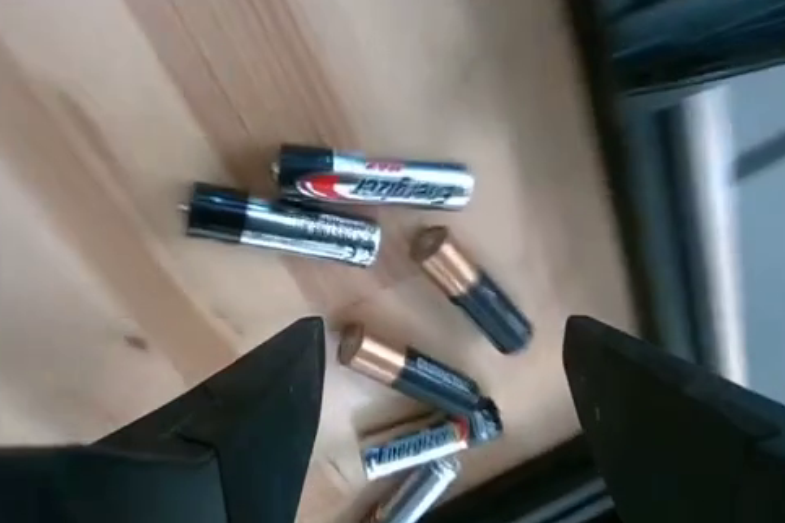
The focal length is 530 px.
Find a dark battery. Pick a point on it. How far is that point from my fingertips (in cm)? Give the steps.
Where the fingertips would meet: at (452, 337), depth ≈ 10.9 cm
Dark battery: at (394, 366), depth ≈ 15.8 cm
Ahead = object depth − fingertip depth = 15.8 − 10.9 = 4.9 cm
Right of the fingertips ≈ -1.3 cm
Down from the fingertips ≈ 1.7 cm
Total distance = √(ahead² + right² + down²) = √(4.9² + (-1.3)² + 1.7²) = 5.3 cm
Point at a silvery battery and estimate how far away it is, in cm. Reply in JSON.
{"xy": [397, 514], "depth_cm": 18.7}
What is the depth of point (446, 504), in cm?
20.4
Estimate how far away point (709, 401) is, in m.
0.07
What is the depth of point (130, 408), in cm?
15.5
